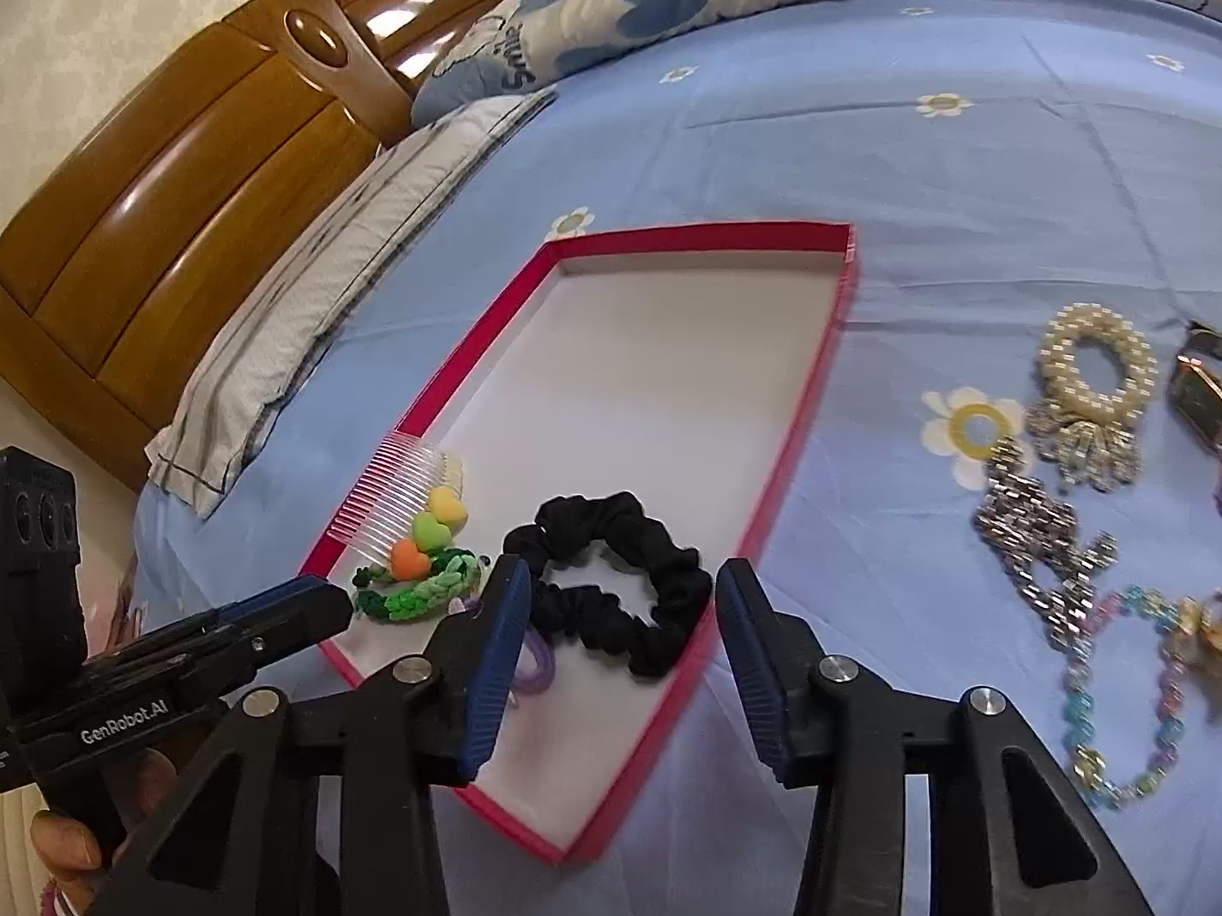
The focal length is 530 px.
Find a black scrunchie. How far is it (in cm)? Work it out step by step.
Location: (568, 524)
Edge pixels: (560, 634), (658, 522)
Size in pixels = √((658 - 560)² + (634 - 522)²) = 149 px
Physical size ≈ 5.4 cm
Distance from the camera = focal length × physical size / size in pixels = 530 × 5.4 / 149 = 19.2 cm
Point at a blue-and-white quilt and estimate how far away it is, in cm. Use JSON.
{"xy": [525, 44], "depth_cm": 71.0}
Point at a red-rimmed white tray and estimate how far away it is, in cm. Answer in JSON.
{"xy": [658, 365], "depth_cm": 26.3}
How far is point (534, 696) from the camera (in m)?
0.180
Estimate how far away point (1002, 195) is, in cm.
21.8
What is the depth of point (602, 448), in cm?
24.6
